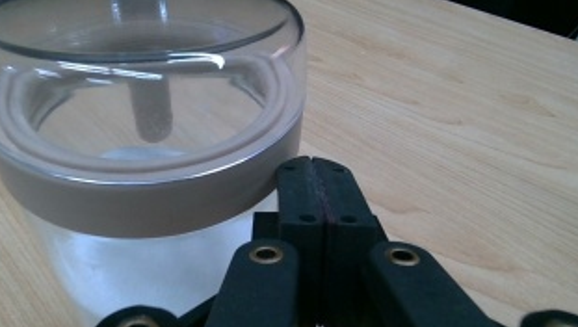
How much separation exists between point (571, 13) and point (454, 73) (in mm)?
1377

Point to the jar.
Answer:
[134, 93]

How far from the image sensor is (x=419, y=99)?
0.963ft

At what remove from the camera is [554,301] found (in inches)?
6.86

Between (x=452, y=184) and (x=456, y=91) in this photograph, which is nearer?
(x=452, y=184)

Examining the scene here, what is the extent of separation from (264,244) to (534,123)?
27.5 cm

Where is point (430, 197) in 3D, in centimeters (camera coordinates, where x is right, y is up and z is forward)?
(7.5, -1.9, 21.7)

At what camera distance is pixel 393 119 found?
271 millimetres

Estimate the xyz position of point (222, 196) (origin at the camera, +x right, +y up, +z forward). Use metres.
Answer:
(-0.016, -0.008, 0.095)

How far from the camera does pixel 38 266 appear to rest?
16.1cm

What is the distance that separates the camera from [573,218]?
21.6 cm

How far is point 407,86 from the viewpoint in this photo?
1.010 ft

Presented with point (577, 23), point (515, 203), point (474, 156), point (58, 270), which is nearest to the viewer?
point (58, 270)

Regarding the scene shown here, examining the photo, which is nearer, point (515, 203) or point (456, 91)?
point (515, 203)

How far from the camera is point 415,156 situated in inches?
9.52

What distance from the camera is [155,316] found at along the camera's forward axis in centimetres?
6.0

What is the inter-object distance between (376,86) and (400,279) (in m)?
0.25
